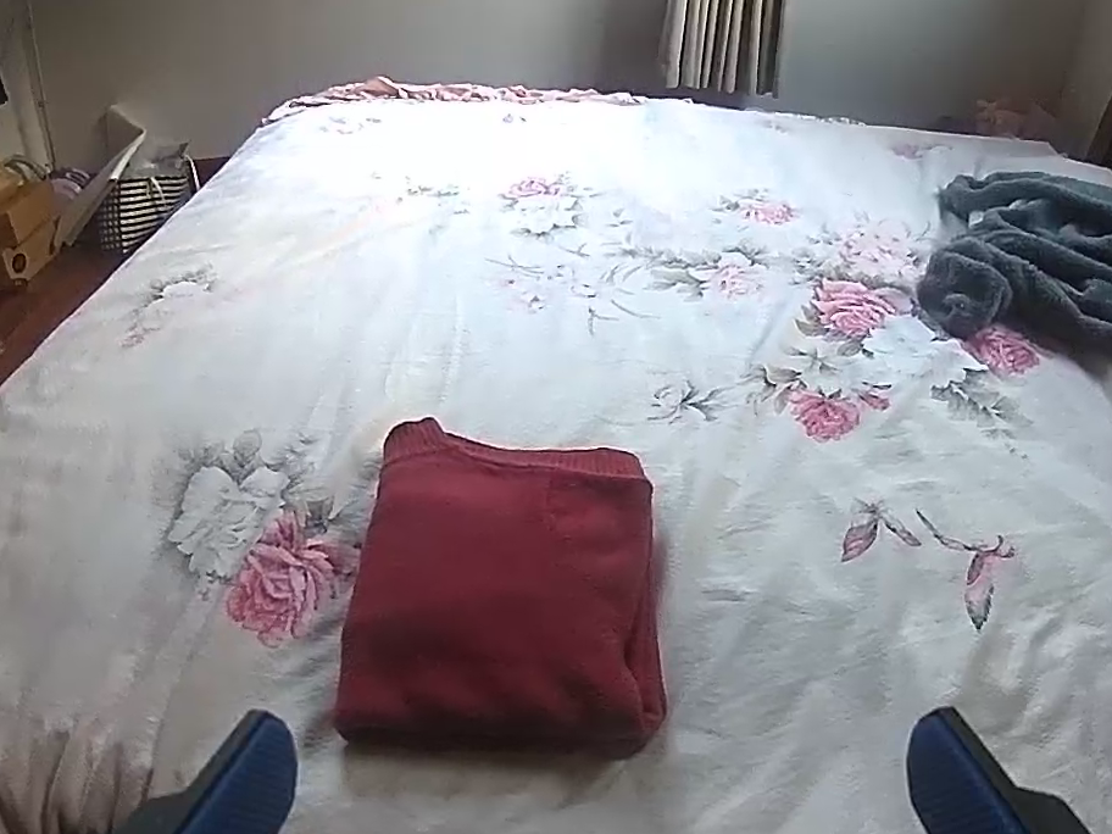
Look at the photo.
(1) Looking at this photo, what's the depth of the bedspread at (894,520)? Report lengths in cm. Just the number.
Solution: 67.2
(2) Judging by the image, how wide do you think the red sweater at (501,601) is? Report lengths in cm. Just the number.
Solution: 24.1
(3) What is the distance between the camera and the grey garment at (1084,266)? Report lengths in cm. Just the number.
Solution: 89.4
